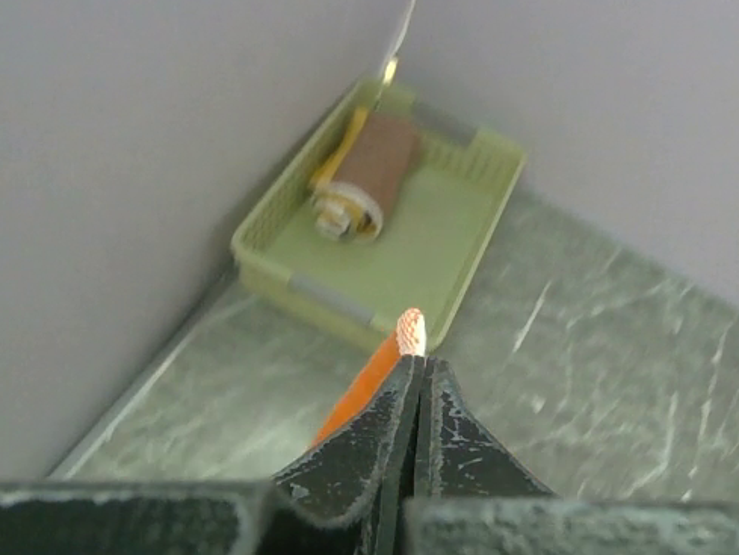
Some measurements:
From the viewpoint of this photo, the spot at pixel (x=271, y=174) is 66.4 cm away.
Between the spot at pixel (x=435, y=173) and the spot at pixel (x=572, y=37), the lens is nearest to the spot at pixel (x=572, y=37).
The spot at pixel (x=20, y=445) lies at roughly 50.7 cm from the camera.
